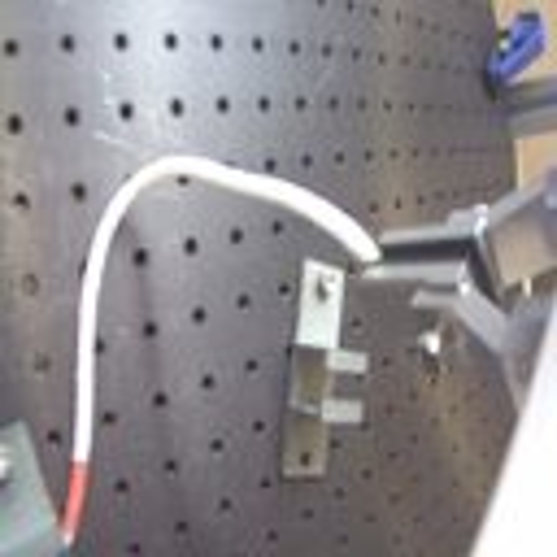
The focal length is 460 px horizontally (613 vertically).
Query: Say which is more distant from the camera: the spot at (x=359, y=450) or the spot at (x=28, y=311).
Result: The spot at (x=359, y=450).
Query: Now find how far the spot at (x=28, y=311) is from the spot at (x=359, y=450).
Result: 19.4 cm.
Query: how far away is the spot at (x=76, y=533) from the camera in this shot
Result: 16.7 cm.
